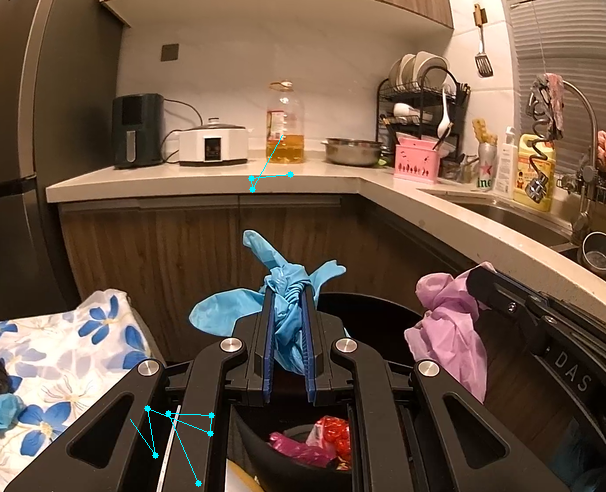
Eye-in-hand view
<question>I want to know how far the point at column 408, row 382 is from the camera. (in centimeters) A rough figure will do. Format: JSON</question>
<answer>{"estimate_cm": 7}</answer>
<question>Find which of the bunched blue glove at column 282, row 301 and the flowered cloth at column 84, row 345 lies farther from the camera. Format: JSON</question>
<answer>{"estimate": "flowered cloth"}</answer>
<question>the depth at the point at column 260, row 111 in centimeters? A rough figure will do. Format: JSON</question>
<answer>{"estimate_cm": 110}</answer>
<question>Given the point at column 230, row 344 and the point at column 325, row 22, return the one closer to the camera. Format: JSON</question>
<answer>{"estimate": "point at column 230, row 344"}</answer>
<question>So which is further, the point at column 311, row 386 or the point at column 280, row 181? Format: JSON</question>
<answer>{"estimate": "point at column 280, row 181"}</answer>
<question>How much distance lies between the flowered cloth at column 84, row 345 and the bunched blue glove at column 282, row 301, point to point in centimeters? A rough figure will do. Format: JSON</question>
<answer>{"estimate_cm": 36}</answer>
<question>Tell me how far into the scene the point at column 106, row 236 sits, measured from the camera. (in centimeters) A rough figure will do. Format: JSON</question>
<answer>{"estimate_cm": 65}</answer>
